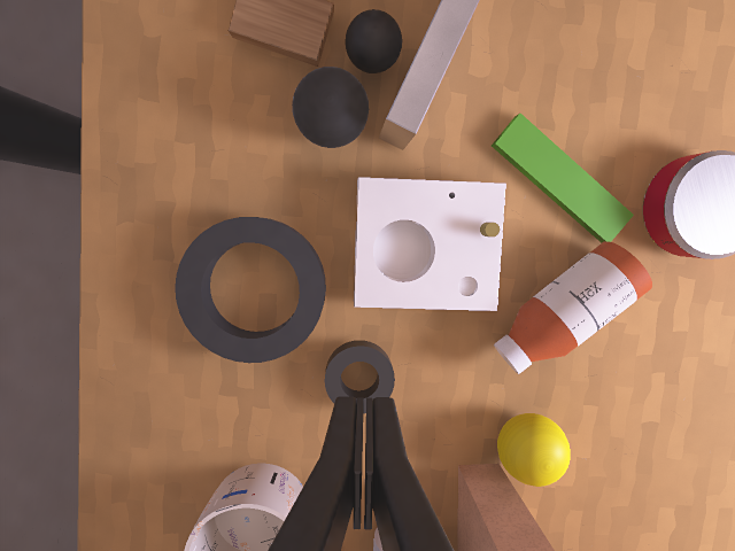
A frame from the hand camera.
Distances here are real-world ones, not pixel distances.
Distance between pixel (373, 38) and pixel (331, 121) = 6.7 centimetres
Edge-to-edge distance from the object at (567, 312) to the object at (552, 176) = 0.5 centimetres
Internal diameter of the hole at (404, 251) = 4.9 centimetres
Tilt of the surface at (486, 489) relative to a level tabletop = 90 degrees
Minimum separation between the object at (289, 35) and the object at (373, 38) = 1.7 centimetres
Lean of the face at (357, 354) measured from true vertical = 90 degrees
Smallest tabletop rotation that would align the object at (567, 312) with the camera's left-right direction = 39 degrees
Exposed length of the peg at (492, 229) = 1.4 centimetres
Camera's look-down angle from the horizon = 83 degrees
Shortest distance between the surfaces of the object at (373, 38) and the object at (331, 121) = 1.0 centimetres
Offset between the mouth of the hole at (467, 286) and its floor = 0.5 centimetres
